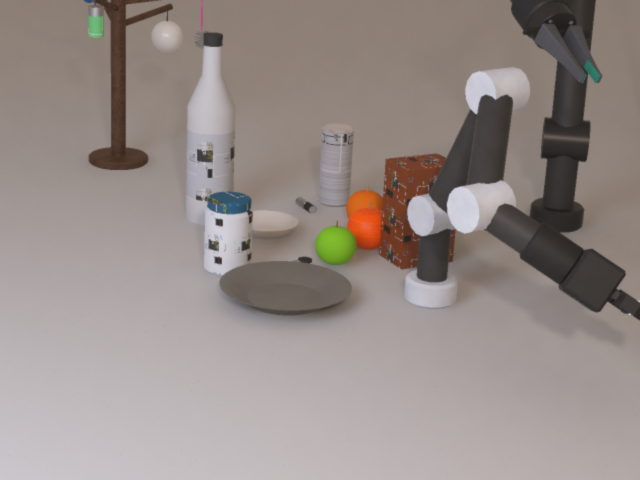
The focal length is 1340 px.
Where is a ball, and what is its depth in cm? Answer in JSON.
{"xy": [167, 36], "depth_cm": 242.4}
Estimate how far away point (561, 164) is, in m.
2.17
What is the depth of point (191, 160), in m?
2.12
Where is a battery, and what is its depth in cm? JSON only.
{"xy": [96, 21], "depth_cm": 221.9}
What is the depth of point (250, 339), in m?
1.73
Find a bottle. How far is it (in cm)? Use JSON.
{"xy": [209, 133], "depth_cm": 209.5}
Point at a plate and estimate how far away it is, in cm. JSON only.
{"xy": [285, 287], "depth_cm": 189.9}
